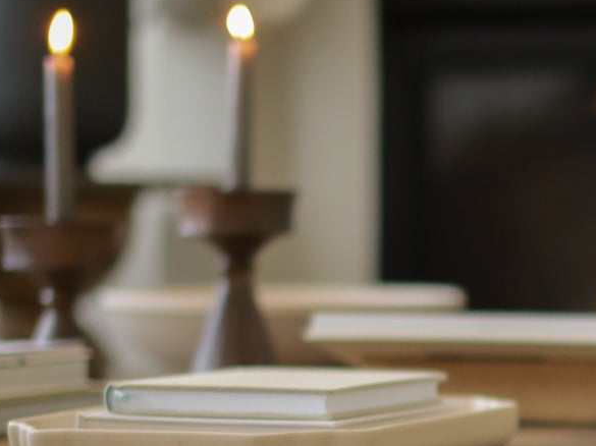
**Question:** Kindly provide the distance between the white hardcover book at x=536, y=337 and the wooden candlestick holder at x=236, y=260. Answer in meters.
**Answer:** Close to 0.23 meters.

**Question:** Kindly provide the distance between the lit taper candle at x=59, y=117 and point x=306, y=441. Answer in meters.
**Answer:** Close to 0.58 meters.

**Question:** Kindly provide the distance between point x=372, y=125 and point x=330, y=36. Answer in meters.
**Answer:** Close to 0.13 meters.

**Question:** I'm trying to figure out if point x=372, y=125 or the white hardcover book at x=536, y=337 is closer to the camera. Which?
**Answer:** The white hardcover book at x=536, y=337 is the nearer one.

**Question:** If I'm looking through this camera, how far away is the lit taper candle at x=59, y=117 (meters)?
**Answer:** Around 2.26 meters.

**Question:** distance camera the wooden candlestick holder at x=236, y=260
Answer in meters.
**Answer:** 2.19 meters, roughly.

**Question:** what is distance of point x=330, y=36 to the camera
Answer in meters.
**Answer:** 3.82 meters.

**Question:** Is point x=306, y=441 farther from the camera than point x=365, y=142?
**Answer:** No.

